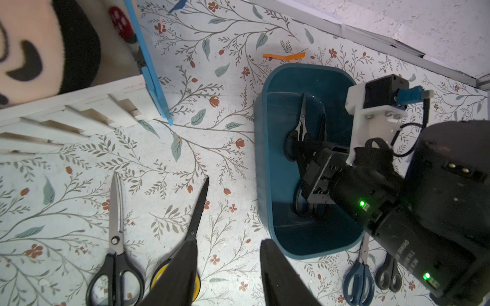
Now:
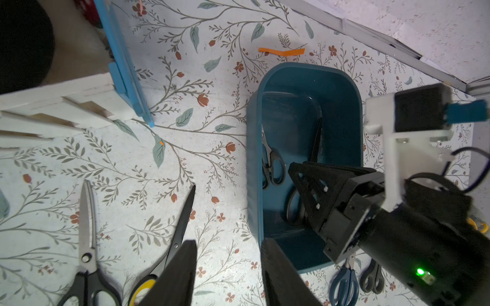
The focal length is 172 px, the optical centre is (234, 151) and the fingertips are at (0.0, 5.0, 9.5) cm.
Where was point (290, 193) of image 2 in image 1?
[298, 186]
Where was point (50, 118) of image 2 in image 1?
[94, 114]
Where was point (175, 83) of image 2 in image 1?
[190, 88]
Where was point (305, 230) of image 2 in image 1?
[314, 222]
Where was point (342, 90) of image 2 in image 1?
[342, 87]
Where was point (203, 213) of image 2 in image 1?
[216, 204]
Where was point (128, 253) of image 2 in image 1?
[150, 238]
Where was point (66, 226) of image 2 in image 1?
[99, 212]
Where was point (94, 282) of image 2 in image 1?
[121, 263]
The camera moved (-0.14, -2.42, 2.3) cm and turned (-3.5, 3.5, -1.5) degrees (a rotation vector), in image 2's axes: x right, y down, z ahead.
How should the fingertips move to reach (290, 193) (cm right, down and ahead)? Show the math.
Same point in image 1: (298, 186)
Lens distortion: small
Corrected for the turn = (298, 186) rotated by (3.5, -3.5, 1.5) degrees = (285, 176)
Shift in y = 176 - 193 = -17 px
Pixels from centre = 176 - 151 = 25 px
Depth = (focal length * move down - pixels from centre * move ahead) / shift = (172 * (-2.42) - 25 * 2.3) / (-17) = (-416.24 - 57.5) / (-17) = -473.74 / (-17) = 27.9 cm
Right of the camera ≈ 9.0 cm
Down from the camera ≈ 6.5 cm
Offset = (right, down, depth) - fingertips = (9.0, 6.5, 27.9) - (0.0, 5.0, 9.5) = (9.0, 1.5, 18.4) cm
Between the fingers? no
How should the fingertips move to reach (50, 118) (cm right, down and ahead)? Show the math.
Same point in image 1: (94, 114)
Lens distortion: small
Corrected for the turn = (94, 114) rotated by (3.5, -3.5, 1.5) degrees = (74, 96)
Shift in x = 74 - 50 = 24 px
Pixels from centre = 74 - 234 = -160 px
Depth = (focal length * move right - pixels from centre * move ahead) / shift = (172 * (-0.14) - (-160) * 2.3) / 24 = (-24.08 - (-368)) / 24 = 343.92 / 24 = 14.3 cm
Right of the camera ≈ -15.4 cm
Down from the camera ≈ -2.6 cm
Offset = (right, down, depth) - fingertips = (-15.4, -2.6, 14.3) - (0.0, 5.0, 9.5) = (-15.4, -7.6, 4.8) cm
Between the fingers? no
